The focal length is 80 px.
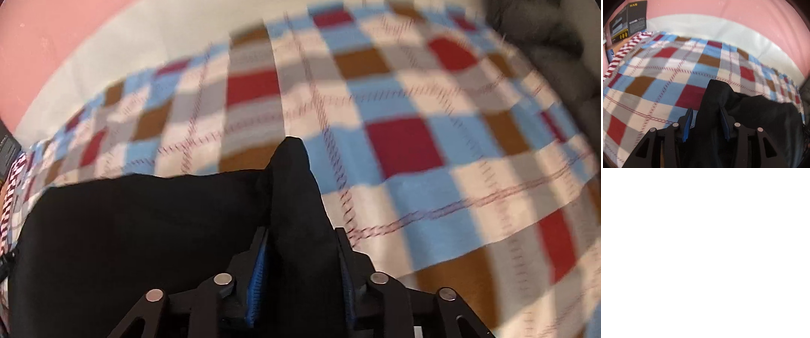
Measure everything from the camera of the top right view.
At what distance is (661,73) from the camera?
18.9 cm

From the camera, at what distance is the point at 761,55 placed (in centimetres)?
36.3

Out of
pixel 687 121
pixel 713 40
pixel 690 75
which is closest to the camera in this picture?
pixel 687 121

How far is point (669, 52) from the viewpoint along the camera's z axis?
234 mm

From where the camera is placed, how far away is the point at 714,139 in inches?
3.45

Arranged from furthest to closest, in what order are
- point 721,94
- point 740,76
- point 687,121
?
point 740,76 → point 721,94 → point 687,121

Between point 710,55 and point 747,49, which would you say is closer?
point 710,55

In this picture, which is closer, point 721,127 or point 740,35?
point 721,127

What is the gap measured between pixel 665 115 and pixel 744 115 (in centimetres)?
14.7

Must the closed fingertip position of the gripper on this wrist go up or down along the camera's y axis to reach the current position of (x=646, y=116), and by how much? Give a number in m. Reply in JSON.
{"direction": "down", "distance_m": 0.022}

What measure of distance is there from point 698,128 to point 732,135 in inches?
2.00

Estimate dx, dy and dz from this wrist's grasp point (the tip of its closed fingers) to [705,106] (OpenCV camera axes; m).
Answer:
(0.000, -0.008, -0.014)

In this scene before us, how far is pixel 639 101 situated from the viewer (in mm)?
133

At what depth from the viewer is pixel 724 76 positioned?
0.231 meters

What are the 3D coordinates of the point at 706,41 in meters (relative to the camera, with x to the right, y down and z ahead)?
(0.006, -0.226, 0.332)

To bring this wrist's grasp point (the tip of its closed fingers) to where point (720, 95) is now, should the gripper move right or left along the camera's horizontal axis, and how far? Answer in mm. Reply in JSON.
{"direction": "right", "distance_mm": 24}

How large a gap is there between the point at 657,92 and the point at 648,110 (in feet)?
0.164

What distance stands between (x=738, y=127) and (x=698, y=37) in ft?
1.387

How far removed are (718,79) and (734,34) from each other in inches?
11.60

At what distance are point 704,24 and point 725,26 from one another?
0.349ft

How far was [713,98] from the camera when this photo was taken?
12.2 centimetres

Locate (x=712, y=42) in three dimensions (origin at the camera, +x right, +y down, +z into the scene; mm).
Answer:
(34, -225, 338)

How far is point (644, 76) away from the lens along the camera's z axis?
0.170m

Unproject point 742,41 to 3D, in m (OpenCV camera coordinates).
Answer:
(0.196, -0.251, 0.340)

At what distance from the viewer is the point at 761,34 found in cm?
27.1

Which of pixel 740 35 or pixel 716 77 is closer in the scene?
pixel 716 77

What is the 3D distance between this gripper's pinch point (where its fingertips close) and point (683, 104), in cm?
5.4
